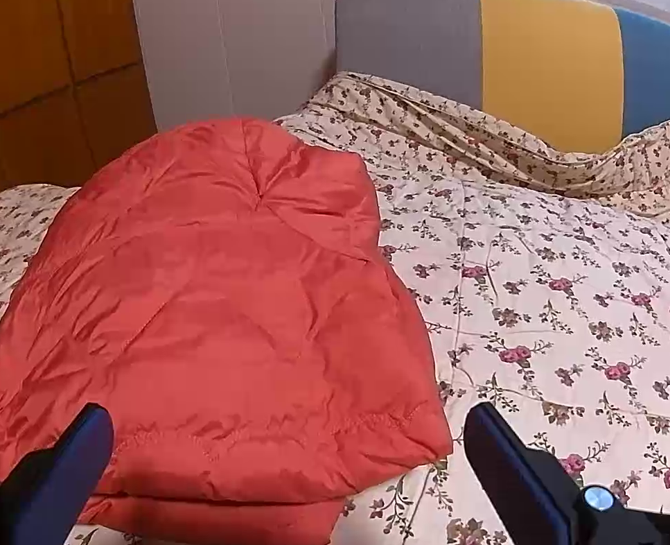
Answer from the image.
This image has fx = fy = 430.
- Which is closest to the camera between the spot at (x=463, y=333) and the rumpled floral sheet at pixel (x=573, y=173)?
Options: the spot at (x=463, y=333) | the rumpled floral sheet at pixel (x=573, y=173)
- the spot at (x=463, y=333)
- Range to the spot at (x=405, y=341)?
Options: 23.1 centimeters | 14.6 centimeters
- 23.1 centimeters
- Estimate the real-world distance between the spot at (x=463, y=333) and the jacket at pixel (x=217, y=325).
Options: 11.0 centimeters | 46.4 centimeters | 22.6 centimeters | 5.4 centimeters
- 22.6 centimeters
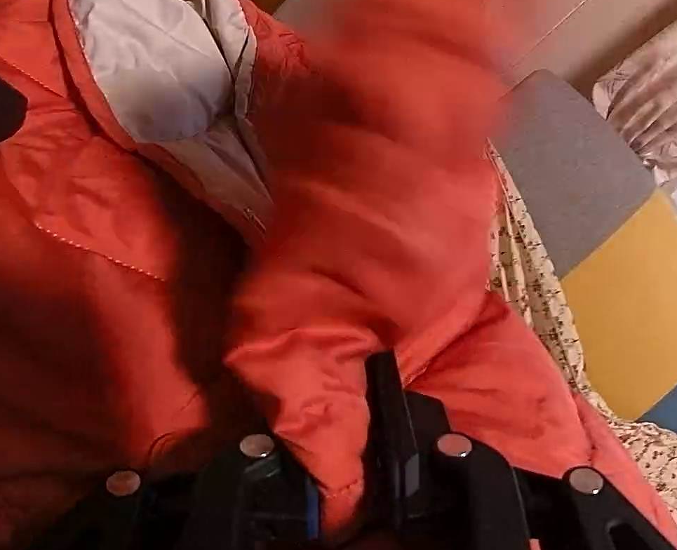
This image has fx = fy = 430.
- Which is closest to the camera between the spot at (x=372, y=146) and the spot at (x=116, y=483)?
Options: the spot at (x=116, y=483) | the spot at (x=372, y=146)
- the spot at (x=116, y=483)
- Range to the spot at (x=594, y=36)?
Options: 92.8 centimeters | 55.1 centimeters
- 92.8 centimeters
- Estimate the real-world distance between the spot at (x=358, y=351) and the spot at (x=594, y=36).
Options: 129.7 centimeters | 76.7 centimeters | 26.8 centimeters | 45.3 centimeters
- 129.7 centimeters
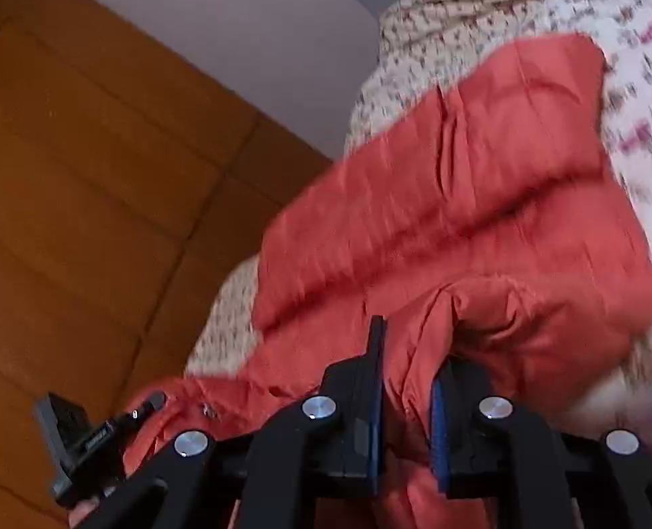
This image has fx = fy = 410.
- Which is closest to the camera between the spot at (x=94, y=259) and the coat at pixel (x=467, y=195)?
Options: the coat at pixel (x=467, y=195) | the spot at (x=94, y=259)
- the coat at pixel (x=467, y=195)
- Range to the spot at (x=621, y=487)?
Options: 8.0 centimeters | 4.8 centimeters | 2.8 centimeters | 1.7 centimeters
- 4.8 centimeters
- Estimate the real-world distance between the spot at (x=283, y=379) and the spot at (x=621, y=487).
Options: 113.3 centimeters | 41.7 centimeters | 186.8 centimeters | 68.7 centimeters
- 41.7 centimeters
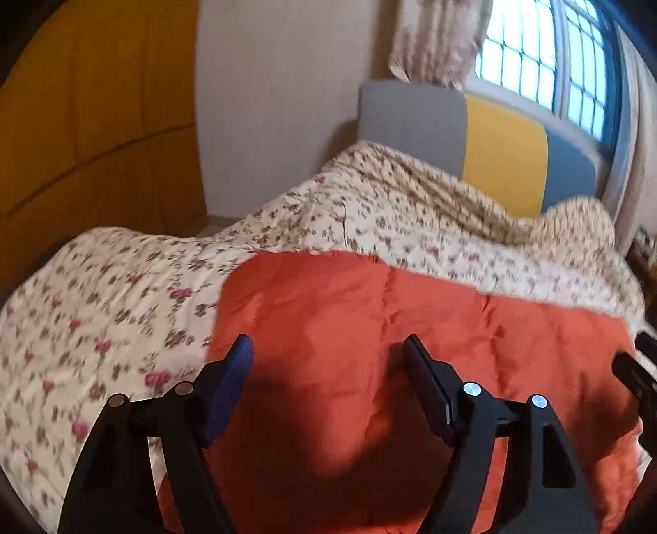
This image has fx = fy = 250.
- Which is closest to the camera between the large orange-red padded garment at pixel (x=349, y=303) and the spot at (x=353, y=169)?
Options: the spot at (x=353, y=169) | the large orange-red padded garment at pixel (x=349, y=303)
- the large orange-red padded garment at pixel (x=349, y=303)
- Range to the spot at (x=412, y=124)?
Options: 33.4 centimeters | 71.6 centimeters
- 71.6 centimeters
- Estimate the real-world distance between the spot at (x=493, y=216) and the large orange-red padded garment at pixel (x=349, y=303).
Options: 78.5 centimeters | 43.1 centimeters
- 78.5 centimeters
